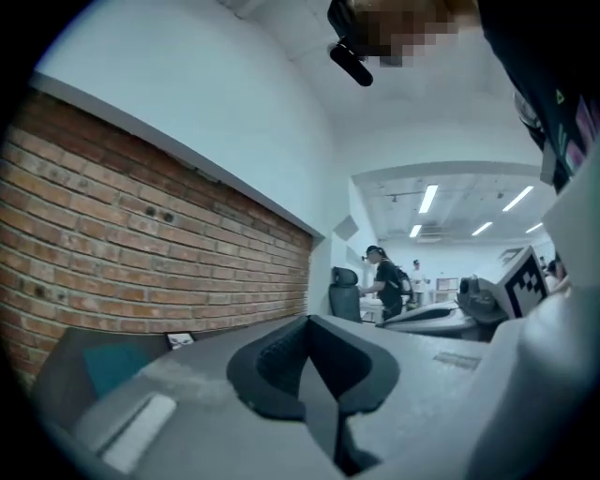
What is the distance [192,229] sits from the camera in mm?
490

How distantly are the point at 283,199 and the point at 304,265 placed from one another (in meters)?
0.583

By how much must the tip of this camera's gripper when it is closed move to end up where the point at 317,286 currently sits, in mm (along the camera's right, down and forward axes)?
(106, 302, 1047)

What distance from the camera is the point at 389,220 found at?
12.559 feet

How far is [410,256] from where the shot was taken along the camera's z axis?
12.643ft

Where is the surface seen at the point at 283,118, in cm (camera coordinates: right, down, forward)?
(-13.4, -83.9, 75.7)

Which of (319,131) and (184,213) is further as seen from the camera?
(319,131)

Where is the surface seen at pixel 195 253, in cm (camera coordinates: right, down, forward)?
(-44.4, 3.9, 49.8)

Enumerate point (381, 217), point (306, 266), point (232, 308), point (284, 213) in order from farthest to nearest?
1. point (381, 217)
2. point (306, 266)
3. point (284, 213)
4. point (232, 308)

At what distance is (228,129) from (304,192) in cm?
58.8

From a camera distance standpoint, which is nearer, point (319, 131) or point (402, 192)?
point (319, 131)

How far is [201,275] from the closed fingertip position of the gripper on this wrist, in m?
0.600

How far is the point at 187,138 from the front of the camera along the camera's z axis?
34.1 cm

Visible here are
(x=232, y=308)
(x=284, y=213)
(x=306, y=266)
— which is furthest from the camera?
(x=306, y=266)

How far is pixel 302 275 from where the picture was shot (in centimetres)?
111.9

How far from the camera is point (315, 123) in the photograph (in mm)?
1136

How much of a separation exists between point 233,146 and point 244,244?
0.463m

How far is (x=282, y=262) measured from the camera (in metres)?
0.937

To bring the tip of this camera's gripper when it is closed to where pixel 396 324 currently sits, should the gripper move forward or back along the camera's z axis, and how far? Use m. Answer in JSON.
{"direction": "forward", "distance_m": 0.028}

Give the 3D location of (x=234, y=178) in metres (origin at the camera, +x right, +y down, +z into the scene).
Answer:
(-0.291, -0.278, 0.534)

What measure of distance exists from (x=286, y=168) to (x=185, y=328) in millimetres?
957

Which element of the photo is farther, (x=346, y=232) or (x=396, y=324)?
(x=346, y=232)

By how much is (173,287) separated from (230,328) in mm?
327

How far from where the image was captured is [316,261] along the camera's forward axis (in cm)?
121.8

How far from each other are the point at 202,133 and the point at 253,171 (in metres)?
0.270

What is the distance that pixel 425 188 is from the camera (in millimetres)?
2310

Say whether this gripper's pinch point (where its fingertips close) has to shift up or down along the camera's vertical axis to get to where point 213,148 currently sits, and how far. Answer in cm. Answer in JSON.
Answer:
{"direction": "up", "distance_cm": 42.0}
